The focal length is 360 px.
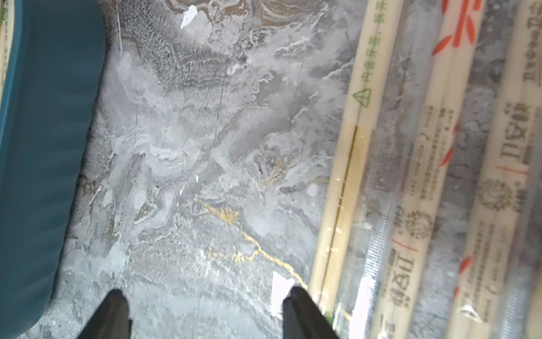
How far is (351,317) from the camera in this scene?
165 millimetres

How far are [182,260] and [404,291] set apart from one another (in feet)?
0.344

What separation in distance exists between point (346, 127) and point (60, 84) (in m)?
0.140

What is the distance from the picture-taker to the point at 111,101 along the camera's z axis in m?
0.204

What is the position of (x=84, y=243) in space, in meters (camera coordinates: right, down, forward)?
(-0.119, 0.043, 0.223)

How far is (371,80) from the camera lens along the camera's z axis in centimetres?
14.6

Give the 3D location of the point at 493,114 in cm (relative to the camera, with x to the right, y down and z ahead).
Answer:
(7.6, -1.9, 13.9)

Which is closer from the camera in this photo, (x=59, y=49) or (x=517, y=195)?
(x=517, y=195)

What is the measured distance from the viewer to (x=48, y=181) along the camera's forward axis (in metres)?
0.184

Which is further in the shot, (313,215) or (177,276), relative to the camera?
(177,276)

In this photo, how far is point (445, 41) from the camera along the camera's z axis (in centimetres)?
13.7

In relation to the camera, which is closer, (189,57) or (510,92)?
(510,92)

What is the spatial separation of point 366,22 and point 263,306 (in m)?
0.126

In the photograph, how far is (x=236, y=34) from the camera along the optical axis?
170 millimetres

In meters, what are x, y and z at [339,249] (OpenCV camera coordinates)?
(0.026, 0.029, 0.163)

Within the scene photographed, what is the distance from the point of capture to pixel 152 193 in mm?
199

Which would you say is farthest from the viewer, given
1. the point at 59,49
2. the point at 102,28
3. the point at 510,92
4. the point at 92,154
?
the point at 92,154

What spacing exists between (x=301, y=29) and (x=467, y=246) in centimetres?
9.9

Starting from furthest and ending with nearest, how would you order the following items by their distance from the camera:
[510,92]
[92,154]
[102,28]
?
[92,154]
[102,28]
[510,92]

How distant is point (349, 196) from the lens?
159 millimetres

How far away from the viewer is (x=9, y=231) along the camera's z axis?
17.0 cm

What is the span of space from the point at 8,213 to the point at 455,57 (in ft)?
0.673

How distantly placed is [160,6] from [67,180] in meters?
0.110
